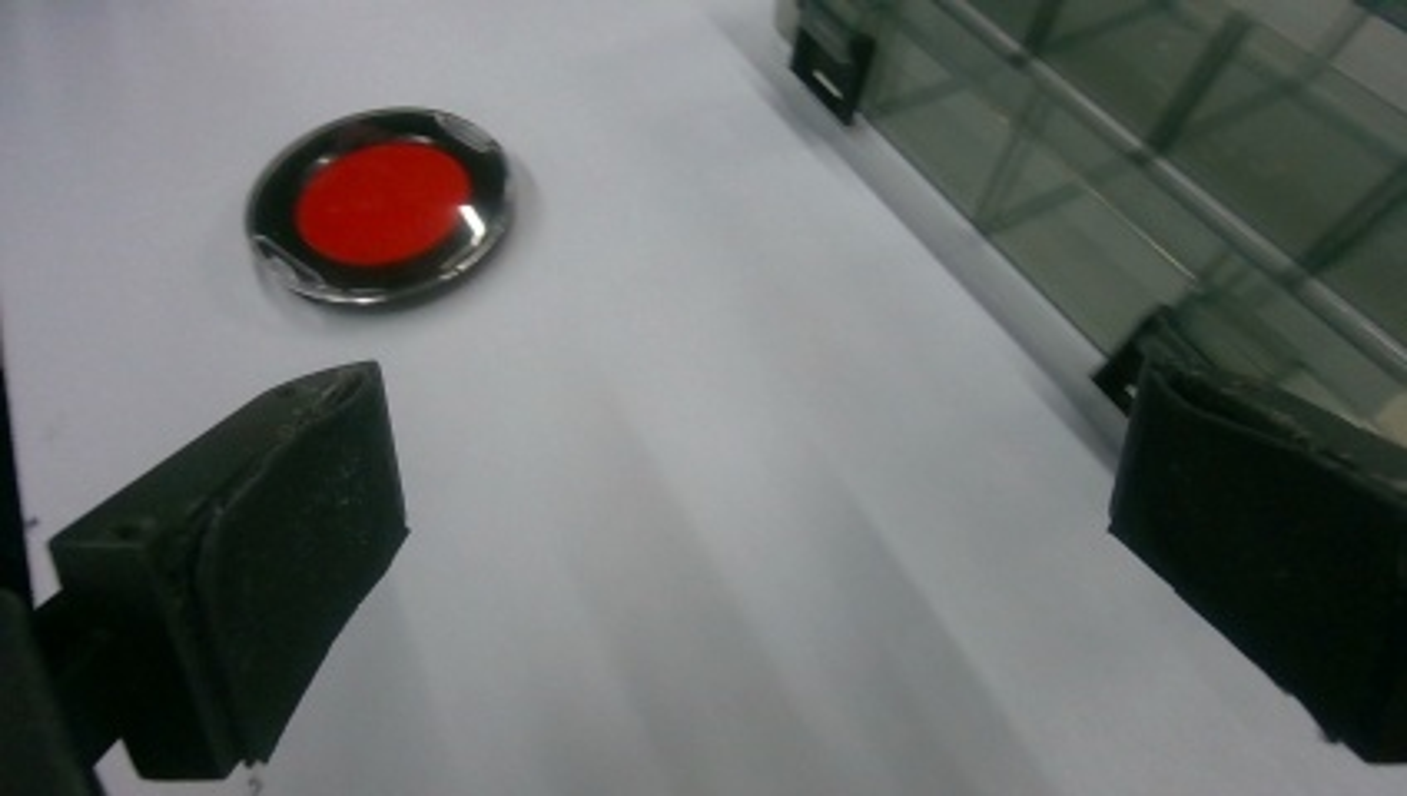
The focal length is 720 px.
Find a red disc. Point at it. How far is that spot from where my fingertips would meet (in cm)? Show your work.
Where the fingertips would meet: at (759, 439), depth ~ 11.2 cm
Red disc: at (383, 197), depth ~ 17.1 cm
Forward = object depth - fingertip depth = 17.1 - 11.2 = 5.9 cm
Right of the fingertips ~ -8.5 cm
Down from the fingertips ~ -5.4 cm
Straight-line distance = sqrt(forward**2 + right**2 + down**2) = sqrt(5.9**2 + (-8.5)**2 + (-5.4)**2) = 11.7 cm
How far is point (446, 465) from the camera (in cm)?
14.3
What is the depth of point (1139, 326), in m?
0.14
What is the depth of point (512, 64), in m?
0.21
